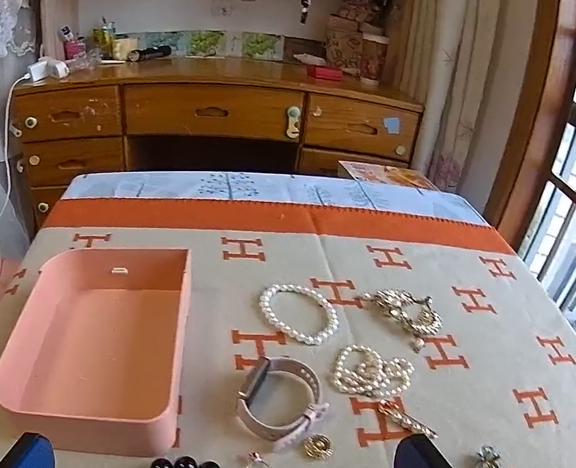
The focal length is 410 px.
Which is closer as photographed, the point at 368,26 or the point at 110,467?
the point at 110,467

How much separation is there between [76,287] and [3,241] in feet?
3.420

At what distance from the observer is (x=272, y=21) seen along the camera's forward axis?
1424mm

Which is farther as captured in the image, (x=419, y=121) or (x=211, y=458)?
(x=419, y=121)

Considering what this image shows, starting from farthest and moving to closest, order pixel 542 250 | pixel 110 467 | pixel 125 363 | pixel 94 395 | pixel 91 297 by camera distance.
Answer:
1. pixel 542 250
2. pixel 91 297
3. pixel 125 363
4. pixel 94 395
5. pixel 110 467

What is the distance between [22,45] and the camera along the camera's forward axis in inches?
40.59

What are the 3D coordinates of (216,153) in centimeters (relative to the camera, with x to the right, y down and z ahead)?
(-20.6, -24.9, 119.9)

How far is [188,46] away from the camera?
56.58 inches

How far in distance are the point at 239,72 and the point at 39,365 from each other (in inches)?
41.33

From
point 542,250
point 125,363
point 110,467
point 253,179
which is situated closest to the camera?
point 110,467

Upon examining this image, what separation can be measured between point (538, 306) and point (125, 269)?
0.492m

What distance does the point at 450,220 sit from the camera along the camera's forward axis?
0.605 meters

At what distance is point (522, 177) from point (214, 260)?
2.824 feet

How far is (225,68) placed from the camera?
1.181 meters

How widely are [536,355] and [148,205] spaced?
50.1 centimetres

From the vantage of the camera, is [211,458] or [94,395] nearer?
[211,458]

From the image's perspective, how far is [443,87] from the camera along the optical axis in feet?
3.466

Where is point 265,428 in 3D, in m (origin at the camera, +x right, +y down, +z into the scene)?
(-0.012, 0.126, 0.244)

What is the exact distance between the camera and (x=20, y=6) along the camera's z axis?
3.116ft

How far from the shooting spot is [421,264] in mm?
478

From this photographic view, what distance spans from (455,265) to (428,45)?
834 mm

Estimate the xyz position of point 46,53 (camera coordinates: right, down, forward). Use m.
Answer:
(-0.774, -0.675, 1.120)

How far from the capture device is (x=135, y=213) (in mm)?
488
